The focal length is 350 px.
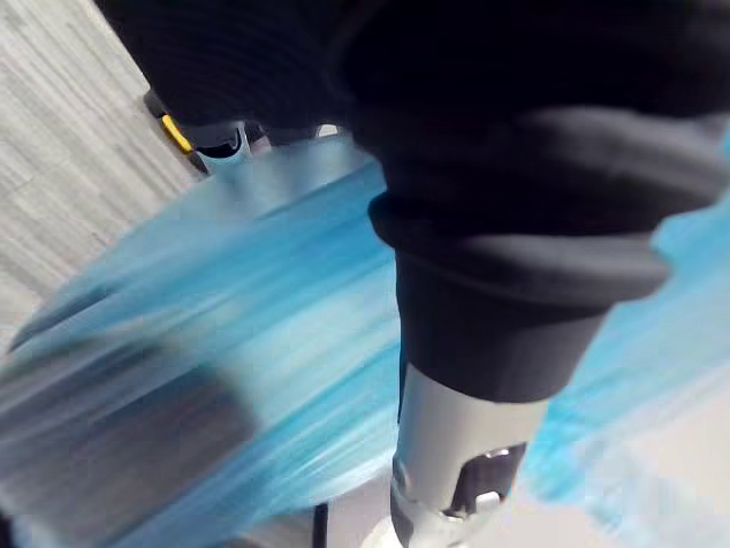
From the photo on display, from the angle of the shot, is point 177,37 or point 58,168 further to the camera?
point 58,168

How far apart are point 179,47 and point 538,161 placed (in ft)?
0.21

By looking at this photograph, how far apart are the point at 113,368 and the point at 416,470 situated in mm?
74

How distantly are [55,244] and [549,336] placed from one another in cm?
90.5

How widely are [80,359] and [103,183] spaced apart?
3.220 ft

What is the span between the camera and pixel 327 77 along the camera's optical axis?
62mm

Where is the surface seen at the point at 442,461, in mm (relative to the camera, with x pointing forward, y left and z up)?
(82, -19, -45)

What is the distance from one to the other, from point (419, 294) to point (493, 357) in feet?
0.06

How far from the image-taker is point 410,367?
0.08 m

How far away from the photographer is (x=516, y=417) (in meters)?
0.07

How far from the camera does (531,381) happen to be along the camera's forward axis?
68mm

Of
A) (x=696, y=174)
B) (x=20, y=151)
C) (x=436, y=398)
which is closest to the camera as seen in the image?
(x=696, y=174)

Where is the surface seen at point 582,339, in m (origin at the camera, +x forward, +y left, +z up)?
(0.066, -0.042, -0.013)

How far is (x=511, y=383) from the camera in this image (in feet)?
0.22

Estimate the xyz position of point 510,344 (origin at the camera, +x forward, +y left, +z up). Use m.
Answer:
(0.063, -0.027, -0.013)

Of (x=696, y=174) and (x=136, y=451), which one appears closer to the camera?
(x=696, y=174)

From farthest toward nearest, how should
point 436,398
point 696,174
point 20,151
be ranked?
point 20,151
point 436,398
point 696,174

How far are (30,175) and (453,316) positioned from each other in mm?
953

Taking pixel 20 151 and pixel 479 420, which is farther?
pixel 20 151

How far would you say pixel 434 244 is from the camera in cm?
6.1

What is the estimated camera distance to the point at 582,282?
57mm

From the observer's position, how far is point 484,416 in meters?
0.07

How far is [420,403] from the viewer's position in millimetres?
81
